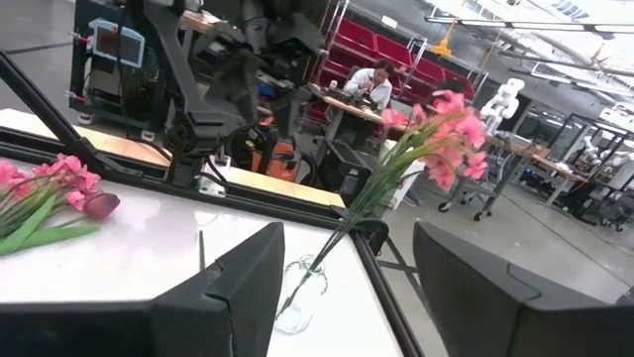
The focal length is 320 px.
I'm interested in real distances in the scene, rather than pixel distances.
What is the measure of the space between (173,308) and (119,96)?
9.500 ft

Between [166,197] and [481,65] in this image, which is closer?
[166,197]

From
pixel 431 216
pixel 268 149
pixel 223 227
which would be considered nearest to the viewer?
pixel 223 227

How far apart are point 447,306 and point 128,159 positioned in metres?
0.66

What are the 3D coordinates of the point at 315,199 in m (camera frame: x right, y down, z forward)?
(-0.008, 0.048, 0.779)

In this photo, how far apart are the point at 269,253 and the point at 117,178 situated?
56.9 cm

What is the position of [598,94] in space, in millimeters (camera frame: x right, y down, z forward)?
(4136, -1261, 4687)

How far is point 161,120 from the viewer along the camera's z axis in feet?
8.62

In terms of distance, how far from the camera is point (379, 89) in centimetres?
332.1

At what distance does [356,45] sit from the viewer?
3794 mm

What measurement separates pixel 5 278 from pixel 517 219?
5144mm

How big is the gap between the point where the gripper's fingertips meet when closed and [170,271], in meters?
0.40

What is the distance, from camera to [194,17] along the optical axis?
2308mm

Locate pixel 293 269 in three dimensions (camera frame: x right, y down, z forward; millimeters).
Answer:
(-32, 114, 411)

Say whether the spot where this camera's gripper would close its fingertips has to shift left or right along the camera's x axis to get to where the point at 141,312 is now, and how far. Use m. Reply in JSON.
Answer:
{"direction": "left", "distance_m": 0.030}

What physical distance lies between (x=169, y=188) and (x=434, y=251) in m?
0.57

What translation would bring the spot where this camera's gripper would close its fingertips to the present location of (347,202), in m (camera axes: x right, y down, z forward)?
(0.199, 0.148, 2.257)

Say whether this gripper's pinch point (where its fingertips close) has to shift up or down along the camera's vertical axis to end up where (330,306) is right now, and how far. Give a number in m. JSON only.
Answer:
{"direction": "down", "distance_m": 0.173}

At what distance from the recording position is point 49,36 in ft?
11.37

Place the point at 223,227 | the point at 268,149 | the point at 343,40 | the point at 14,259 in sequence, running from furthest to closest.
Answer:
the point at 343,40 → the point at 268,149 → the point at 223,227 → the point at 14,259

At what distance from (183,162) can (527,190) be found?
6.52 meters

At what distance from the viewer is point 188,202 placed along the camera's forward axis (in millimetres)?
580

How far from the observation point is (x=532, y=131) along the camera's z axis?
4.92m

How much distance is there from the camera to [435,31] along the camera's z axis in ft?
15.29

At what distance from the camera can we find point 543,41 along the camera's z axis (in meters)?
4.55

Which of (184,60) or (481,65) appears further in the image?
(481,65)

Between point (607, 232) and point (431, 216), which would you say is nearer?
point (431, 216)
